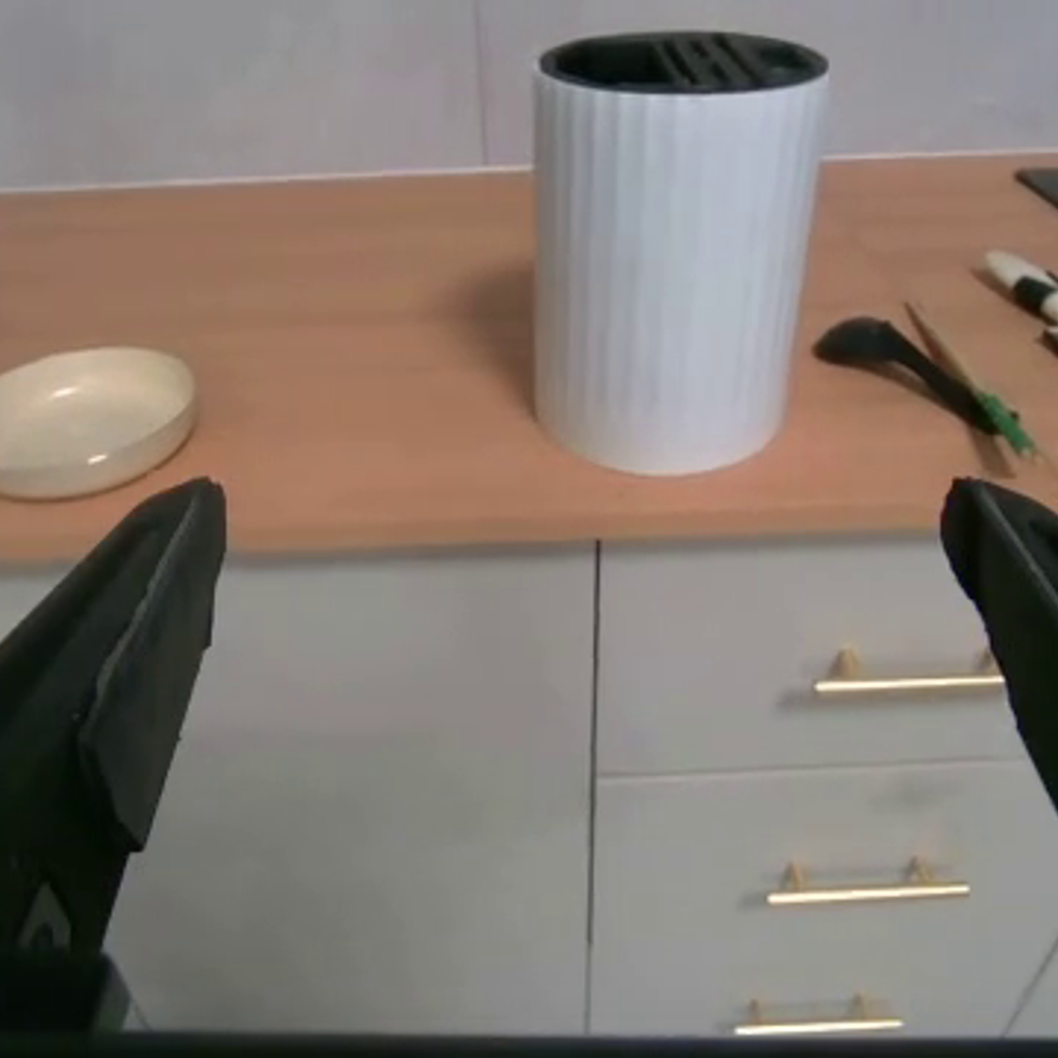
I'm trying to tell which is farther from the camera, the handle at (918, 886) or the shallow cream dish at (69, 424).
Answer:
The handle
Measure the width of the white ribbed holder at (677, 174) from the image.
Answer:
11.2 cm
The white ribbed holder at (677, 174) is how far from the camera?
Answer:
35.9 cm
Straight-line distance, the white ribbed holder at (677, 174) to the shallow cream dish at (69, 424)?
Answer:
33.0 cm
